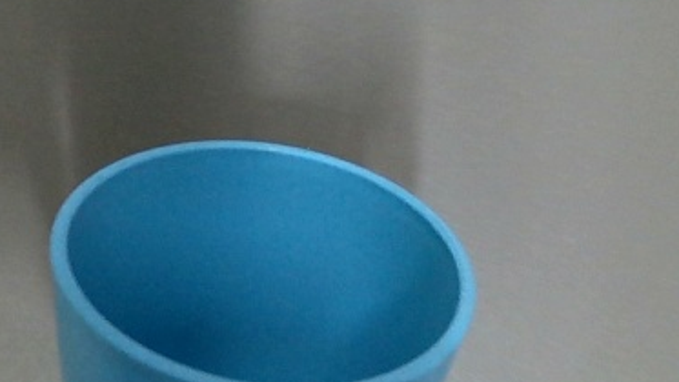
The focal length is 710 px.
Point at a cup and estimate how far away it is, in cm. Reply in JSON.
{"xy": [264, 304], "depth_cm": 17.6}
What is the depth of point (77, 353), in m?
0.117
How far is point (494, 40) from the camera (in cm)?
18.5
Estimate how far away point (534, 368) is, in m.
0.205
